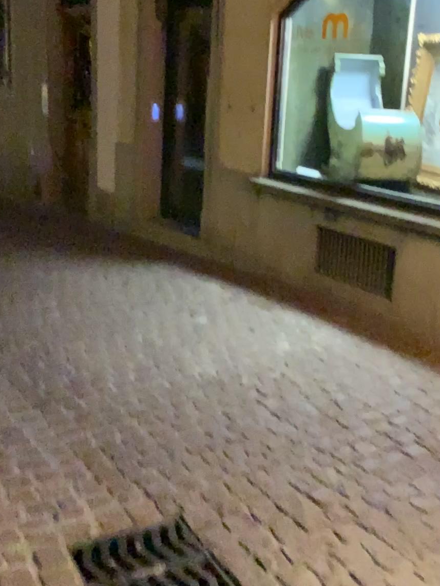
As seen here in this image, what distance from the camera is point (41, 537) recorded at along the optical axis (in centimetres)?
269

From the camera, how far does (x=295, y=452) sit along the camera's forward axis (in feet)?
10.8

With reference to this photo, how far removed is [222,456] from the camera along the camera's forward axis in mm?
3254

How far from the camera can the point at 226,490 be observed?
3006mm

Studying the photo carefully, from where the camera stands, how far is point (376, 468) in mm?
3170

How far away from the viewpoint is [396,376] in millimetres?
4119

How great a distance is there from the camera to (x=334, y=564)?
2.55 m

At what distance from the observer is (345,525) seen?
2.77 meters

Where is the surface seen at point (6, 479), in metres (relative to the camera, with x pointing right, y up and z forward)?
(-0.76, -0.66, 3.05)

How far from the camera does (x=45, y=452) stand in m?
3.27
